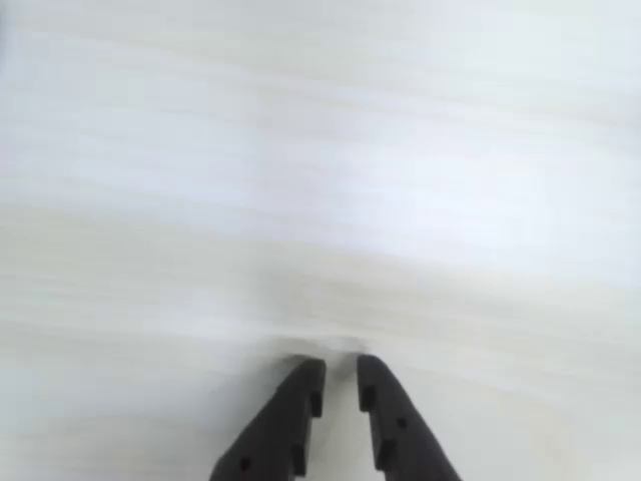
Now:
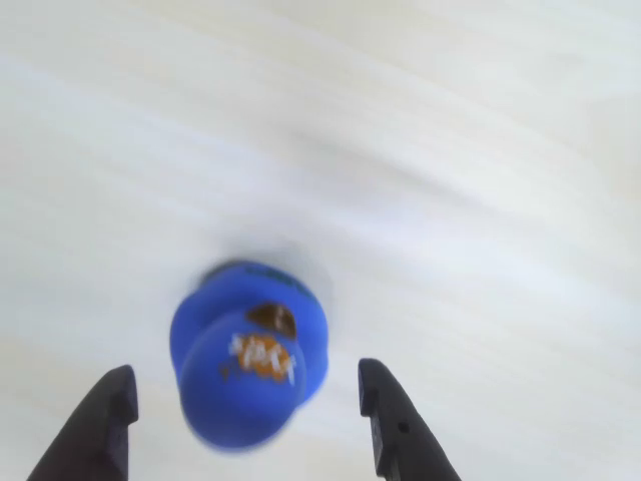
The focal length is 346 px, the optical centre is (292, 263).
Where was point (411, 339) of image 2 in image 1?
[219, 64]
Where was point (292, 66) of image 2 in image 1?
out of view
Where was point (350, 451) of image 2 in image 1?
[180, 224]
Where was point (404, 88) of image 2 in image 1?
out of view
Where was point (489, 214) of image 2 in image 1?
out of view
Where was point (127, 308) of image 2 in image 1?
out of view
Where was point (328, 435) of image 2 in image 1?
[147, 210]
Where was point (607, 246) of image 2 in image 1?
out of view
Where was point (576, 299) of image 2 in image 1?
out of view
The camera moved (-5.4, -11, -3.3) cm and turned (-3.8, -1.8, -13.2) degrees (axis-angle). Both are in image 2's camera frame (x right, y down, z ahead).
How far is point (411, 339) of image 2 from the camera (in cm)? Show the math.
Same point in image 1: (219, 64)
Lens distortion: small
Corrected for the turn = (219, 64) rotated by (3.8, 1.8, 13.2) degrees = (279, 22)
Shift in y = 22 - 339 = -317 px
Pixels from centre = 22 - 263 = -241 px
Depth = (focal length · move down - pixels from centre · move ahead) / shift = (346 · (-11) - (-241) · (-3.3)) / (-317) = (-3806 - 795.3) / (-317) = -4601.3 / (-317) = 14.5 cm
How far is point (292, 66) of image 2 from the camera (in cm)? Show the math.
Same point in image 1: out of view, so can't triangulate
Depth ≈ 13.8 cm
